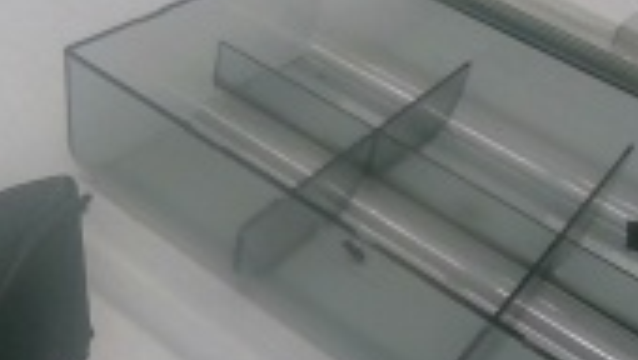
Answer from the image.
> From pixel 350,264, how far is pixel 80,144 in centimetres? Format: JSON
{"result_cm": 8.9}
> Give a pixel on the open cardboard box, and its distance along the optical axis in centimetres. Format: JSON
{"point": null, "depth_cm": null}
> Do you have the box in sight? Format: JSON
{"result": true}
